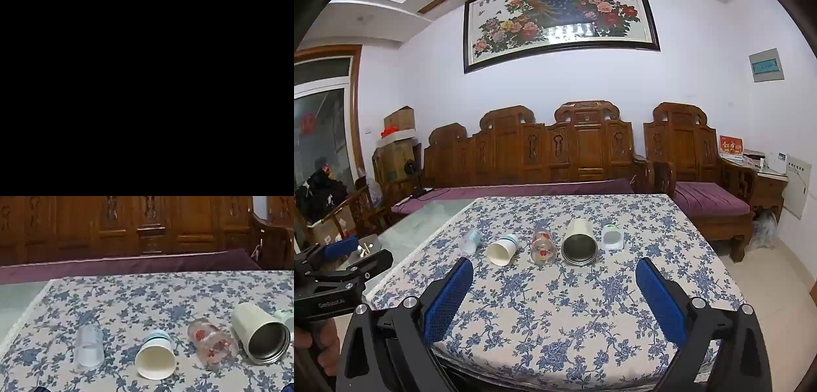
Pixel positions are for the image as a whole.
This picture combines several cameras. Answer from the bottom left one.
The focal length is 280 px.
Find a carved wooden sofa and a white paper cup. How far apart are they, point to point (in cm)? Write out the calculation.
Carved wooden sofa: pixel (123, 214), depth: about 151.1 cm
White paper cup: pixel (156, 360), depth: about 47.5 cm
Difference in the image plane: about 66.8 cm
Depth difference = 151.1 - 47.5 = 103.6 cm
Total distance = sqrt(difference in the image plane^2 + depth difference^2) = sqrt(66.8^2 + 103.6^2) = 123.3 cm
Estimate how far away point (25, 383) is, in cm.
46.7
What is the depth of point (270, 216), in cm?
153.8
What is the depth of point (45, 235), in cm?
152.8
